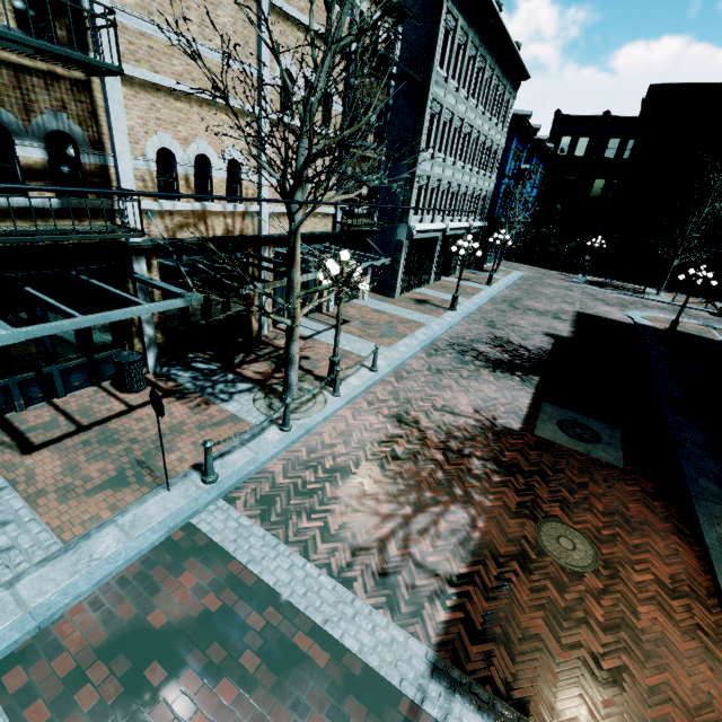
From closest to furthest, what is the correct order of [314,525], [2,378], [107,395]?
1. [314,525]
2. [2,378]
3. [107,395]

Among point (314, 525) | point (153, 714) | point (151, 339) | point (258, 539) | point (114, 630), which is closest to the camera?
point (153, 714)

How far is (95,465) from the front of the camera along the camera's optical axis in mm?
6629

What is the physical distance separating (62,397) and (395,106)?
1695 centimetres

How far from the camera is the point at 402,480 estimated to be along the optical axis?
7391 millimetres

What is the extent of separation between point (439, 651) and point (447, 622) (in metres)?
0.41

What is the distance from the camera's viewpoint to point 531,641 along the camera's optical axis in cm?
493

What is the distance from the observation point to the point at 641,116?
3616cm

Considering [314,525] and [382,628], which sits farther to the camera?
[314,525]

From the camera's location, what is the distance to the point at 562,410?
424 inches

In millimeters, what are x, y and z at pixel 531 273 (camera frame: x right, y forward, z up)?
(15579, 32906, 7969)

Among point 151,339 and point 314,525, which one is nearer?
point 314,525

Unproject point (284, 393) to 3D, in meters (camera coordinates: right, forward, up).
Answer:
(-1.90, 8.98, -0.80)

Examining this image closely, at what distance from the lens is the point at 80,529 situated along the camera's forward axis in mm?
5473

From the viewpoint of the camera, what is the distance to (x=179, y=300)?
21.7 ft

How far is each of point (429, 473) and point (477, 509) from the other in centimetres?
118

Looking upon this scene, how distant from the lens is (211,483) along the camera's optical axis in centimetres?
652

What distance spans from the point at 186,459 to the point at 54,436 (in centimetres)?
273

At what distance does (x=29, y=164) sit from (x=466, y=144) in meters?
21.2

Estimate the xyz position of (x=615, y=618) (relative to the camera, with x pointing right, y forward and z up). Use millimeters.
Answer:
(3766, 5344, -3816)

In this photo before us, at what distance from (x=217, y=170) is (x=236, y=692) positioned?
10598mm

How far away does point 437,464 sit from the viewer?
7.95 meters

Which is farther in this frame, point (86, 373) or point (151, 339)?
point (151, 339)
